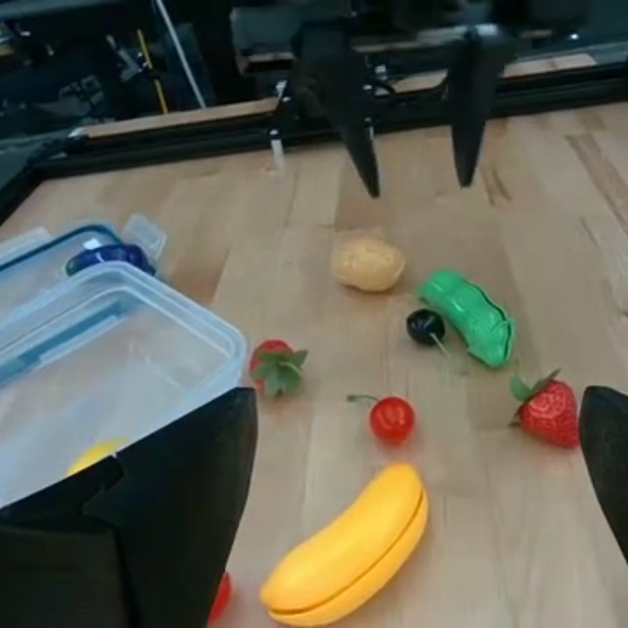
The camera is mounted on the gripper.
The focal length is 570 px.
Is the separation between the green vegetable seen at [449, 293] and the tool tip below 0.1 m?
Nope.
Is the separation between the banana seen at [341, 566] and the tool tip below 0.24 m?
Yep.
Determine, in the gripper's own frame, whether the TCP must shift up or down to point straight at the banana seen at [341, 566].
Down.
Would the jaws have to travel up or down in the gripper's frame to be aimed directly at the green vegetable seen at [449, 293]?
Down.
